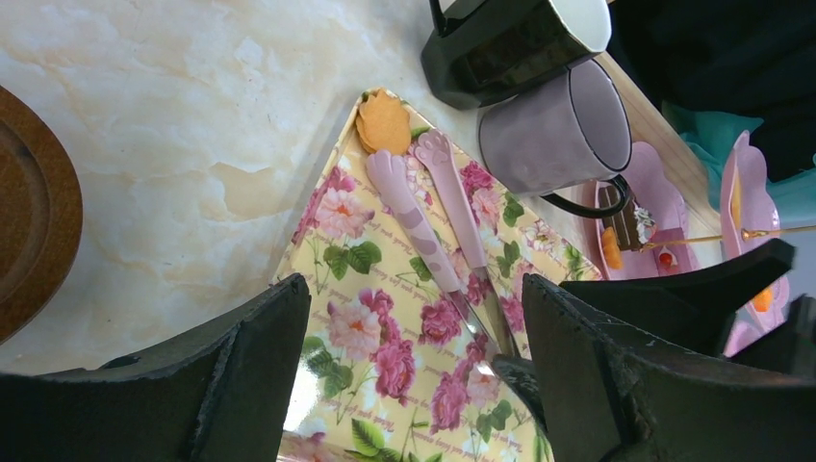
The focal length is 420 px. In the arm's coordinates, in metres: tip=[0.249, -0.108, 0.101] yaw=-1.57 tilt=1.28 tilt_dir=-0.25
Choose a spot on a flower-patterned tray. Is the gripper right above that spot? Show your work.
Flower-patterned tray: pixel (400, 398)
Spot straight below the gripper: (307, 310)
Error right in the image ≈ 0.062 m
Error up in the image ≈ -0.045 m
Image right, in the arm's axes = (cos(yaw), sin(yaw)) = (cos(-1.57), sin(-1.57)) = (0.001, -1.000)
Image up, in the arm's axes = (-sin(yaw), cos(yaw)) = (1.000, 0.001)
Move = error right × image right + error up × image up = 0.062 × (0.001, -1.000) + (-0.045) × (1.000, 0.001) = (-0.045, -0.062) m
Goal = tip + move = (0.249, -0.108) + (-0.045, -0.062) = (0.204, -0.170) m
Distance to move = √((-0.045)² + (-0.062)²) = 0.077 m
Lined up (within 0.02 m)? 0.077 ≥ 0.02, so no
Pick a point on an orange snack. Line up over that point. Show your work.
Orange snack: pixel (610, 249)
Spot straight below the gripper: (307, 310)
Error right in the image ≈ 0.304 m
Error up in the image ≈ 0.082 m
Image right, in the arm's axes = (cos(yaw), sin(yaw)) = (cos(-1.57), sin(-1.57)) = (0.001, -1.000)
Image up, in the arm's axes = (-sin(yaw), cos(yaw)) = (1.000, 0.001)
Move = error right × image right + error up × image up = 0.304 × (0.001, -1.000) + 0.082 × (1.000, 0.001) = (0.082, -0.304) m
Goal = tip + move = (0.249, -0.108) + (0.082, -0.304) = (0.331, -0.412) m
Distance to move = √(0.082² + (-0.304)²) = 0.315 m
Lined up already (within 0.02 m)? 0.315 ≥ 0.02, so no
